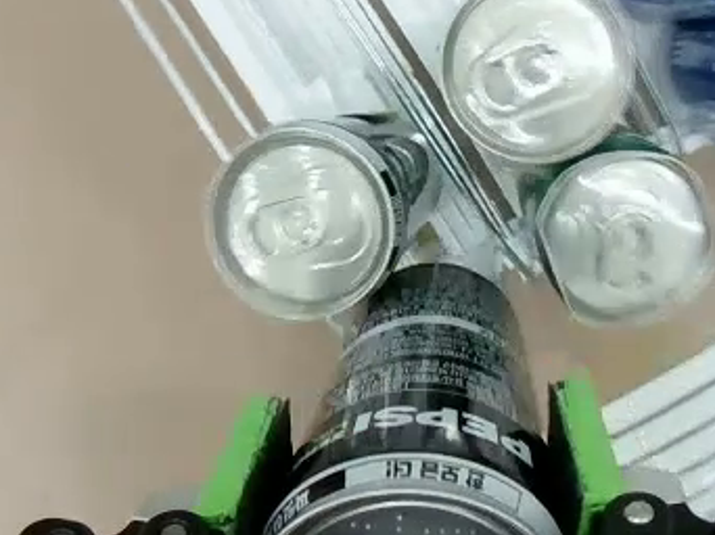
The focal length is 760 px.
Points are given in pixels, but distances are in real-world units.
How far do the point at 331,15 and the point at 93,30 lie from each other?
0.400ft

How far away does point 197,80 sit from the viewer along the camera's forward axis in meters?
0.346

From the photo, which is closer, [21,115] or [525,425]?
[525,425]

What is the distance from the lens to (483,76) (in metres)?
0.193

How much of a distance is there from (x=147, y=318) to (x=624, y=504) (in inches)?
12.70

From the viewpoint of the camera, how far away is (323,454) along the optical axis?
0.399 ft

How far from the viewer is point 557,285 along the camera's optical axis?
0.683ft

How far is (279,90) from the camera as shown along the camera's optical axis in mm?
334

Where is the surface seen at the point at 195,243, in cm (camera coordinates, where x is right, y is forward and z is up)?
(-8.1, 37.2, 1.1)

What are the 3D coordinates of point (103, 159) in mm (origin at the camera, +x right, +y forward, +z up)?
(-128, 366, 53)

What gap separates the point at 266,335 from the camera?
382 mm

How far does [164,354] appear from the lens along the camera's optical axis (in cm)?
39.5

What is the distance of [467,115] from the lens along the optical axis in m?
0.198

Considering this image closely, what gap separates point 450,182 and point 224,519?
24.9 centimetres

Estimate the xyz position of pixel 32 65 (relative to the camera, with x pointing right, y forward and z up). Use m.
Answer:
(-0.167, 0.355, 0.102)

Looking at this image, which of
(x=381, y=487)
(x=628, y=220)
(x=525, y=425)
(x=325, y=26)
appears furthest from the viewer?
(x=325, y=26)

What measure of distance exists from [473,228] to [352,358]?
186mm

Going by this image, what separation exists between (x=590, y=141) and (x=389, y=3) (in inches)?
6.08

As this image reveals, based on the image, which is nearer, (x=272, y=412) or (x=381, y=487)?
(x=381, y=487)

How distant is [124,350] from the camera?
397 mm

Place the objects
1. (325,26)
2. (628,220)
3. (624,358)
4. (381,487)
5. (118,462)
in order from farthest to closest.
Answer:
(118,462), (624,358), (325,26), (628,220), (381,487)

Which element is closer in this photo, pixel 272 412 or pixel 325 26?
pixel 272 412

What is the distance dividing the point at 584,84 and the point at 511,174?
14.4cm
